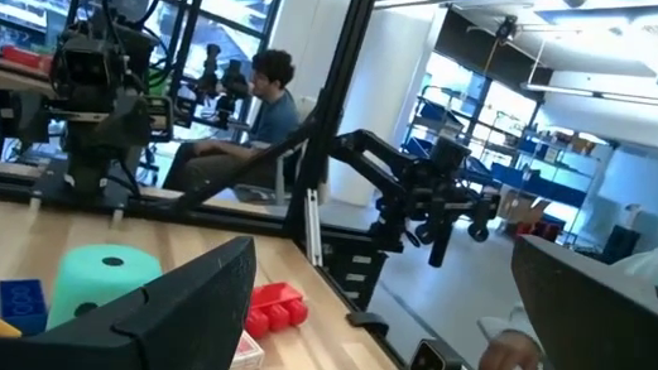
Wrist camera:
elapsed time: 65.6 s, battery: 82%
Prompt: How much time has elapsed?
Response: The elapsed time is 65.6 s.

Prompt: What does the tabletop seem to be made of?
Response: It seems to be made of light-coloured wood.

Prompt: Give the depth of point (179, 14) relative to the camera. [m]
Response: 3.60

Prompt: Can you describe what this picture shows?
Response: A gripper's dark fingers frame a wooden tabletop with colourful objects on it, while robot arms and a seated person appear in a bright workspace behind.

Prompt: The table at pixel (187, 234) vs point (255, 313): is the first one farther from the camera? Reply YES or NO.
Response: YES

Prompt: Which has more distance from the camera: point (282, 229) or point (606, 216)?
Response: point (606, 216)

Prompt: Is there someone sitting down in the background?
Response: Yes, a person with dark curly hair is sitting in the background.

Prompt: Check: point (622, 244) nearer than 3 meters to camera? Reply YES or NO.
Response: NO

